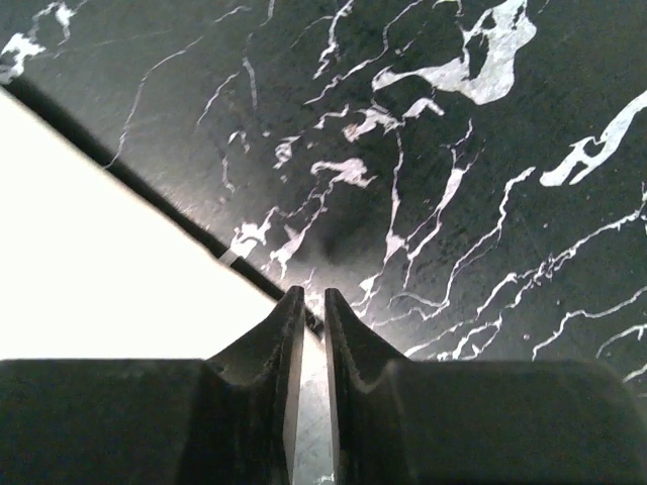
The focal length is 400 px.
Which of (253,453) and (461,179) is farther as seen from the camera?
(461,179)

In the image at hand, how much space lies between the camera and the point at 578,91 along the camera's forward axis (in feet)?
0.458

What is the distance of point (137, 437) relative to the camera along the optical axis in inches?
1.19

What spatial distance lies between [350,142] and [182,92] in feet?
0.210

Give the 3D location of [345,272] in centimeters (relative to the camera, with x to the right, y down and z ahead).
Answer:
(1.2, 1.1, 16.6)

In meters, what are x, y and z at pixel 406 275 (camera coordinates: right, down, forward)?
(0.038, 0.012, 0.165)

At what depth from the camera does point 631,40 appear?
0.439 feet

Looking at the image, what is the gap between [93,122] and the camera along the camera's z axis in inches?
5.83

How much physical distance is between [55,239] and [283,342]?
12.2cm

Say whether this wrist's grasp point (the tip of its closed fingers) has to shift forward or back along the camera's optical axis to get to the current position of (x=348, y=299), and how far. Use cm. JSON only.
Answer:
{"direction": "forward", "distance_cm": 2.0}

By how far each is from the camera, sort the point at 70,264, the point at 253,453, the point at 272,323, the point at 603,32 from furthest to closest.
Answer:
the point at 70,264 → the point at 603,32 → the point at 272,323 → the point at 253,453

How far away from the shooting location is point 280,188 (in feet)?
0.507

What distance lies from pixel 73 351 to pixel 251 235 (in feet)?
0.332

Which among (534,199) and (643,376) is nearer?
(534,199)

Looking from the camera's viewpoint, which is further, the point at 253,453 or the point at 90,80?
the point at 90,80

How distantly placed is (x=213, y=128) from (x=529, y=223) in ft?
0.420

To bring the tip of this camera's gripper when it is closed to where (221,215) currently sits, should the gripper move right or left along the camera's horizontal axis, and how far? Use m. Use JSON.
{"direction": "left", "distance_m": 0.037}

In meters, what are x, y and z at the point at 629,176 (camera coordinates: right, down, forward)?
(0.119, -0.027, 0.149)

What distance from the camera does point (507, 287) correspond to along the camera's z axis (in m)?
0.166

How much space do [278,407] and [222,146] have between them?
4.16 inches

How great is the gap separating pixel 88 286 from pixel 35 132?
64mm

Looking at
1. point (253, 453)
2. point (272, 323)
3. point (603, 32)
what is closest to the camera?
point (253, 453)

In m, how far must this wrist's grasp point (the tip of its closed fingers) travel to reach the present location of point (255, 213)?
0.040

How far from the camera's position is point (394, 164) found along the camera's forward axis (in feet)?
0.492

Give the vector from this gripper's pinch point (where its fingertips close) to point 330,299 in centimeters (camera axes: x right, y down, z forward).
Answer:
(0.5, -0.1, -1.8)

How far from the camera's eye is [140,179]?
15.5 cm

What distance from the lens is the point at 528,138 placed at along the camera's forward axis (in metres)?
0.145
